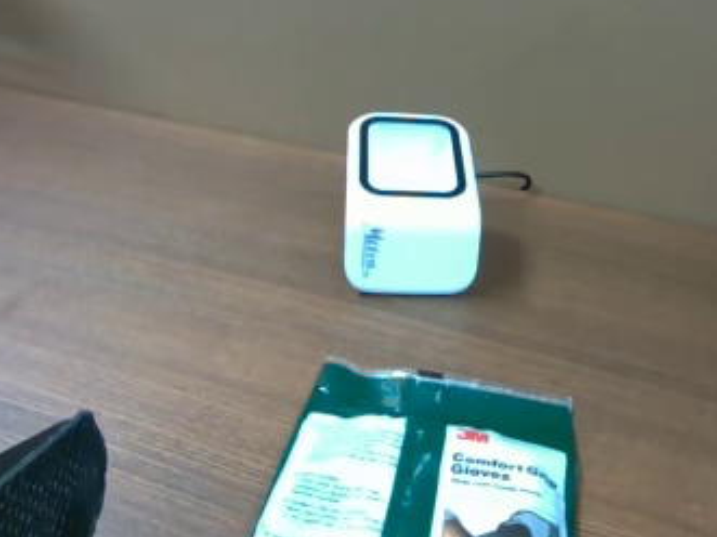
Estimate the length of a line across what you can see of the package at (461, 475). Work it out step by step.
Actual size ≈ 14.0 cm
Edges: (278, 475), (577, 475)
Apparent size = 577 - 278 = 299 px
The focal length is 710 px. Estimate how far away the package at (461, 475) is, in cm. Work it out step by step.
Distance = focal length × actual size / apparent size = 710 × 14.0 / 299 = 33.2 cm
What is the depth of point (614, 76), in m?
0.586
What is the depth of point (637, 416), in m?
0.381
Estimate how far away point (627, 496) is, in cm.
33.0
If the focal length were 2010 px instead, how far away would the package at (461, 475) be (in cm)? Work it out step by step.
Distance = focal length × actual size / apparent size = 2010 × 14.0 / 299 = 94.1 cm
